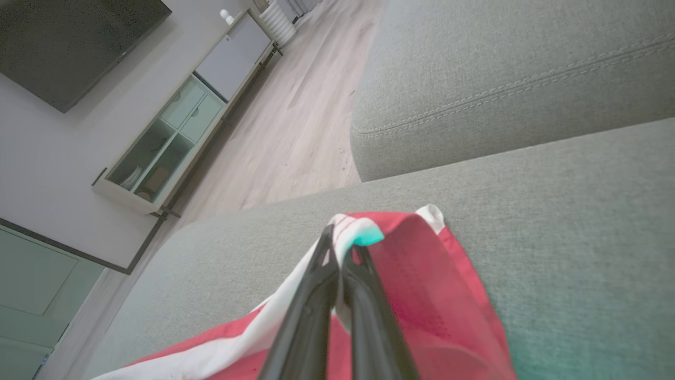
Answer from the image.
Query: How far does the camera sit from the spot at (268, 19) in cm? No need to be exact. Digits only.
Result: 259
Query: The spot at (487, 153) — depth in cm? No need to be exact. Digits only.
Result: 26
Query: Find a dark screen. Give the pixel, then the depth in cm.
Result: (68, 41), 156 centimeters
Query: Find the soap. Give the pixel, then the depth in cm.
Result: Not found.
